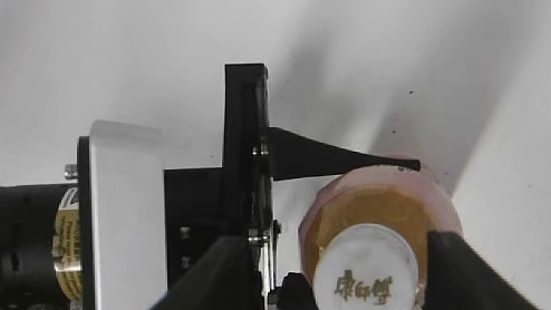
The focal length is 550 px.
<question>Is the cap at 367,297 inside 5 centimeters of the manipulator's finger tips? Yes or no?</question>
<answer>yes</answer>
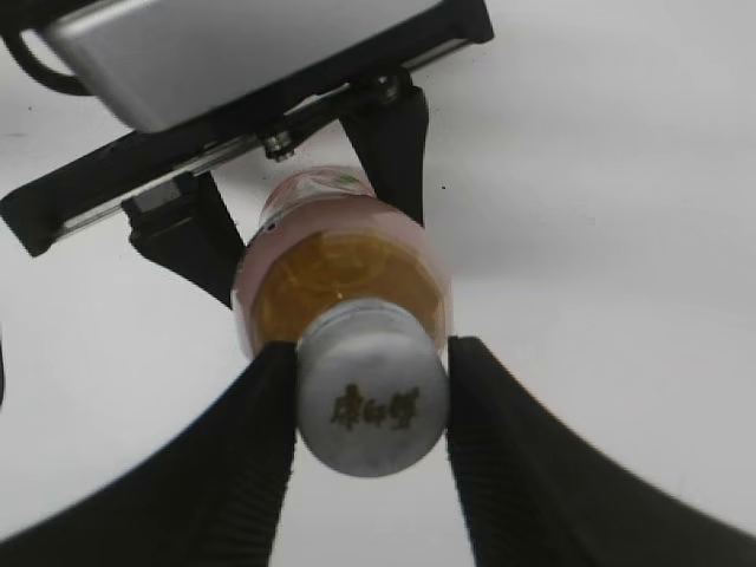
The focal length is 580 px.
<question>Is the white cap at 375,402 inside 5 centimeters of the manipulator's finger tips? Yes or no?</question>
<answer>yes</answer>
